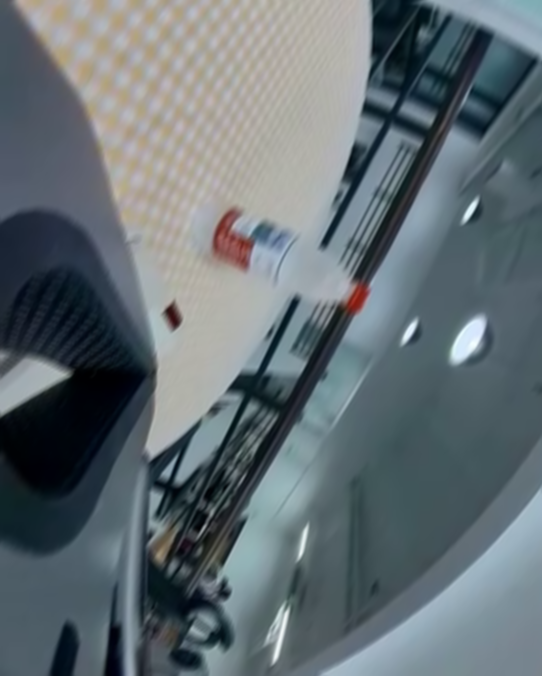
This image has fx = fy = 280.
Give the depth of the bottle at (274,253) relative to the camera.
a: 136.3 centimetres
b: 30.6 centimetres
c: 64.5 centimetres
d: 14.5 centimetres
b: 30.6 centimetres
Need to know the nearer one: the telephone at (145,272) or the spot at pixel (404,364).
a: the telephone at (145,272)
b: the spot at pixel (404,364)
a: the telephone at (145,272)
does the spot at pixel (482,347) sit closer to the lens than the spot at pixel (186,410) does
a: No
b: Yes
a: No
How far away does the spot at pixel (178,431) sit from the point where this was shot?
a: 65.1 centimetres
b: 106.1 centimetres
a: 65.1 centimetres
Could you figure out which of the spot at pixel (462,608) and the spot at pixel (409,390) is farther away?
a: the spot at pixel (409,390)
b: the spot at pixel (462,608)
a: the spot at pixel (409,390)
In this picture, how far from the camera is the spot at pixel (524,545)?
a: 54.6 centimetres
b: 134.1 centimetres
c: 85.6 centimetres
c: 85.6 centimetres
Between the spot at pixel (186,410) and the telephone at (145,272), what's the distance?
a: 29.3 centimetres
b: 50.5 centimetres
b: 50.5 centimetres
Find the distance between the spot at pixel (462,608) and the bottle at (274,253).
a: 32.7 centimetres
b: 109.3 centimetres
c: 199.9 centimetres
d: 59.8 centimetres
c: 199.9 centimetres
